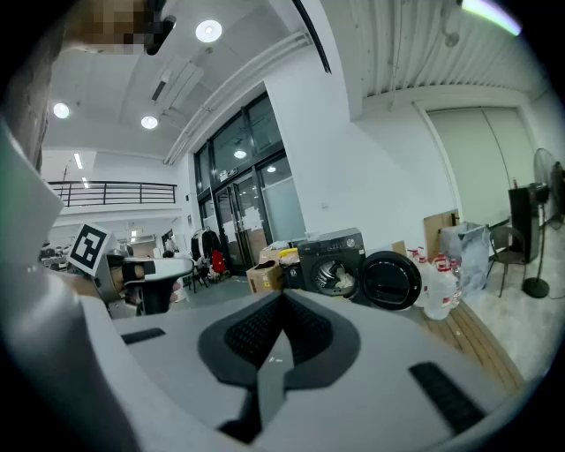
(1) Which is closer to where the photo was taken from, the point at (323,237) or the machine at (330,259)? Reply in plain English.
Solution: Between the machine at (330,259) and the point at (323,237), the nearer to the camera turns out to be the machine at (330,259).
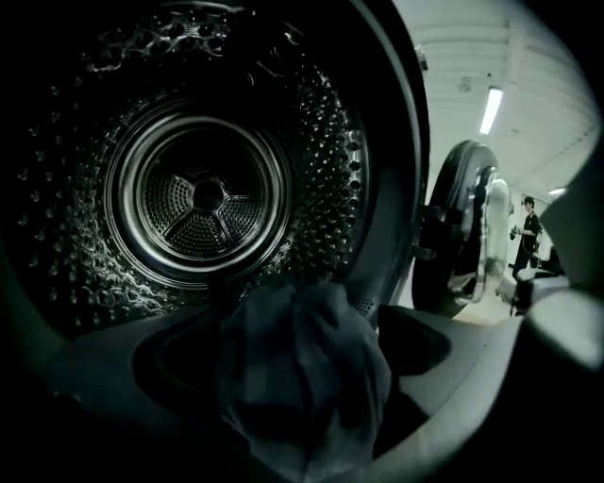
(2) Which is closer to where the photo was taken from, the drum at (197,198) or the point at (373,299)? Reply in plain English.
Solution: Between the point at (373,299) and the drum at (197,198), the nearer to the camera turns out to be the point at (373,299).
